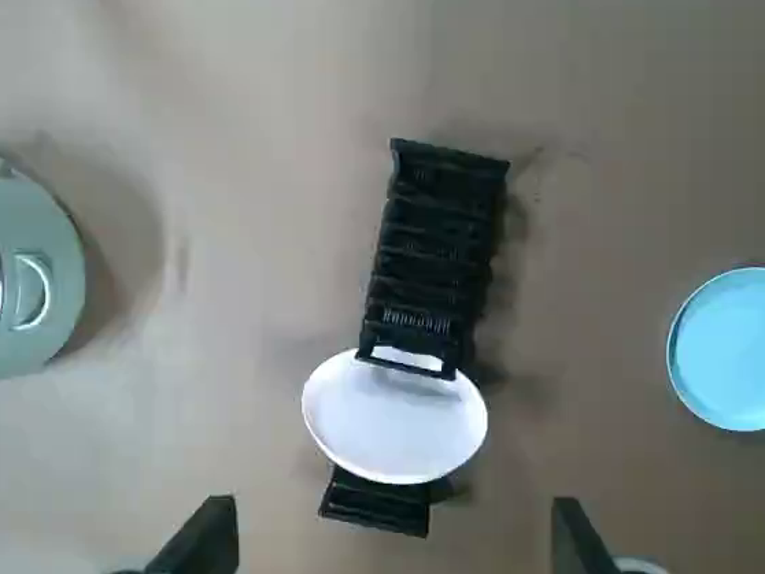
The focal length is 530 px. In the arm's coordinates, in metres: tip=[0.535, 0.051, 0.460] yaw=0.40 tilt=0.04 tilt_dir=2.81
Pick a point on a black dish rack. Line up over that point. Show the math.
Black dish rack: pixel (439, 237)
Going straight down, the gripper lands at: (432, 332)
Gap right in the picture ≈ 0.008 m
Gap up in the picture ≈ 0.101 m
Picture right, in the arm's axes = (cos(yaw), sin(yaw)) = (cos(0.40), sin(0.40)) = (0.921, 0.389)
Picture up, in the arm's axes = (-sin(yaw), cos(yaw)) = (-0.389, 0.921)
Move = gap right · picture right + gap up · picture up = 0.008 · (0.921, 0.389) + 0.101 · (-0.389, 0.921) = (-0.032, 0.096) m
Goal = tip + move = (0.535, 0.051) + (-0.032, 0.096) = (0.503, 0.147) m
Length of the move = √((-0.032)² + 0.096²) = 0.101 m
Lined up to begin with (within 0.02 m)? 0.101 ≥ 0.02, so no
